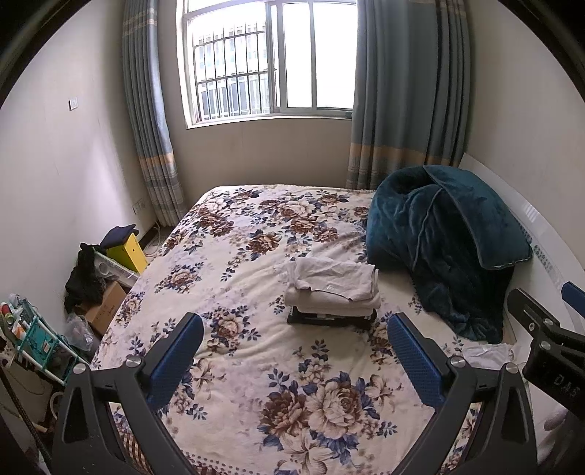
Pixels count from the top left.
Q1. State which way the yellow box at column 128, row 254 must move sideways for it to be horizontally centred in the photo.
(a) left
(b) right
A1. b

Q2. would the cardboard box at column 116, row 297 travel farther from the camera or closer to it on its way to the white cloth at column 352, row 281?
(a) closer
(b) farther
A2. a

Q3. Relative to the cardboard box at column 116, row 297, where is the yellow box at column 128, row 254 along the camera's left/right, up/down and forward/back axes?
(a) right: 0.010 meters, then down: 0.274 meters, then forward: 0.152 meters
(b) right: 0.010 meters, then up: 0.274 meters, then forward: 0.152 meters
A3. b

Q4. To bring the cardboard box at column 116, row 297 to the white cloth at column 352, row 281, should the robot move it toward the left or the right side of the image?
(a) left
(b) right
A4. b

